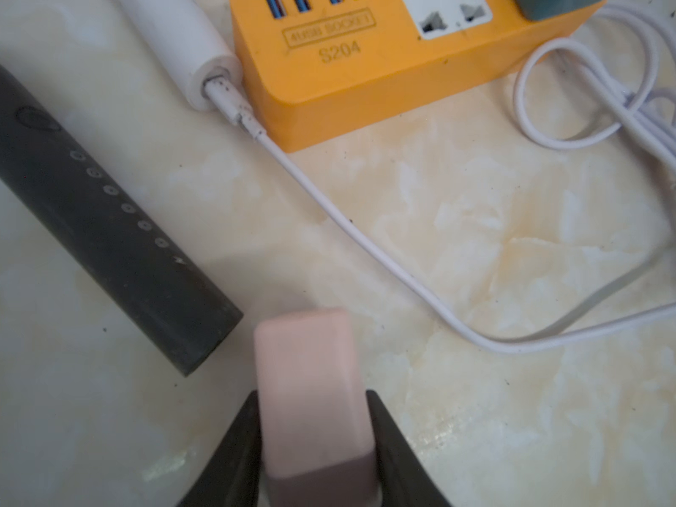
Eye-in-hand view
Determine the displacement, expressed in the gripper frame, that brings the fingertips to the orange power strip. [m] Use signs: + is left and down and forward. -0.012, -0.093, +0.048
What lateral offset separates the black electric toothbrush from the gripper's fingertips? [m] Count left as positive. +0.075
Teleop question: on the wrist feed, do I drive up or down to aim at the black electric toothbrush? up
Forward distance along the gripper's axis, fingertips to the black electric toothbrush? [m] 0.022
